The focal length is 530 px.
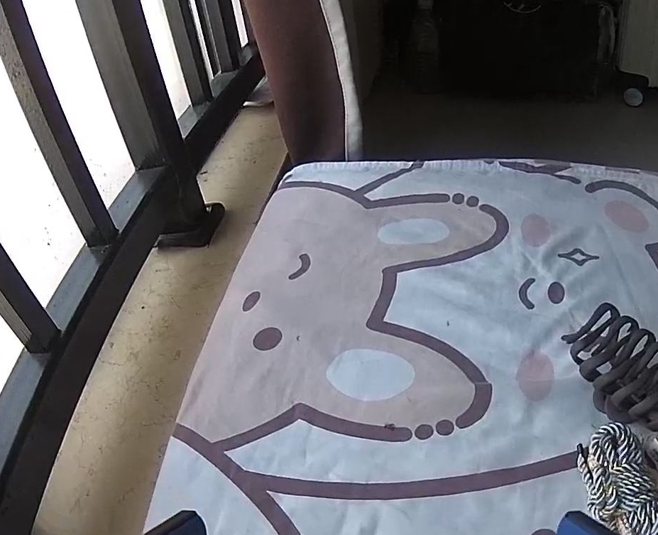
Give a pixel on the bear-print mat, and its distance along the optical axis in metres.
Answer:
(419, 329), 0.407 metres

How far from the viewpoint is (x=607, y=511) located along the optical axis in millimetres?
245

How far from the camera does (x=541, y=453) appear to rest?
1.010ft

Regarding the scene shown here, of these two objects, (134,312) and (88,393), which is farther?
(134,312)

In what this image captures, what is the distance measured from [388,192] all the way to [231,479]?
0.332m

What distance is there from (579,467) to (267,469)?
0.683ft

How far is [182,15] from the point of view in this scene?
0.628 m

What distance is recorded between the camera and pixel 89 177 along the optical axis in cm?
45.3

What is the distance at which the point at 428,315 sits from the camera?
416 millimetres

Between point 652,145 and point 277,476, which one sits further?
point 652,145

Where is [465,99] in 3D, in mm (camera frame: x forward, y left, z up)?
(1116, -290, 385)

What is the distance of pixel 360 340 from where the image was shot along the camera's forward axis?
0.409m

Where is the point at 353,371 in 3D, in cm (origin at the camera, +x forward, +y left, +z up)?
(38.7, -1.8, -7.7)

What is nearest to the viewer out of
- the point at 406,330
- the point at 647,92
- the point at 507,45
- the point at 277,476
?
the point at 277,476

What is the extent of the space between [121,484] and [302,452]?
0.187m

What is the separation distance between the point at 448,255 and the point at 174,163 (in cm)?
33.3

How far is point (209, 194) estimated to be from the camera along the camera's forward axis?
0.744 m

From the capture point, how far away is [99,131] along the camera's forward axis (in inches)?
20.96
